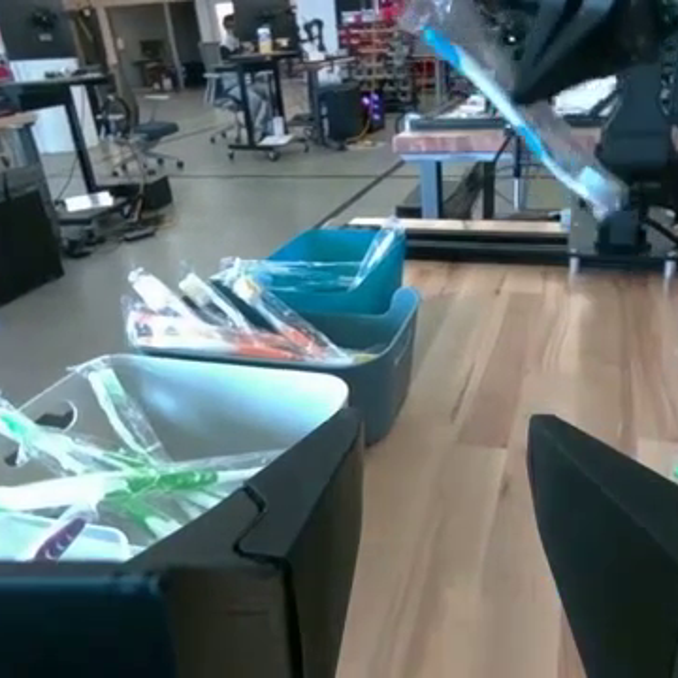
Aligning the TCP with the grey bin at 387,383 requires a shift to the left.
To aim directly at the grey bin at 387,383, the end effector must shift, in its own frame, down.
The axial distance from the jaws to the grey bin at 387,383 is 11.7 inches.
